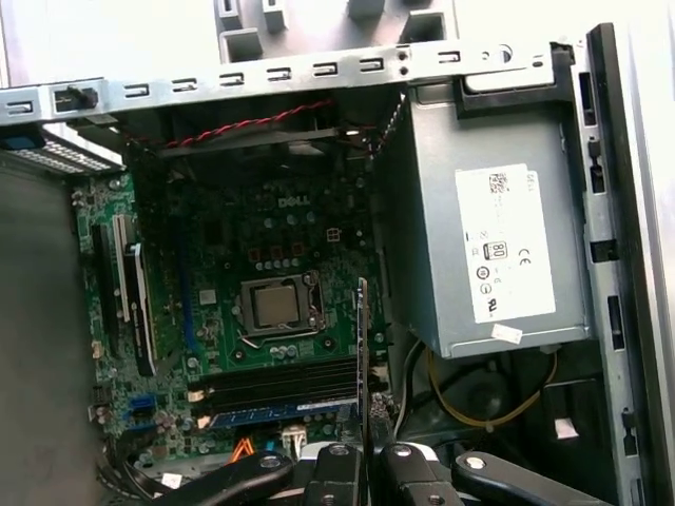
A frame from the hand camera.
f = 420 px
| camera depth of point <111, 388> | 0.341 m. |
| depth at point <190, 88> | 0.193 m. |
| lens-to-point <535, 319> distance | 0.213 m. |
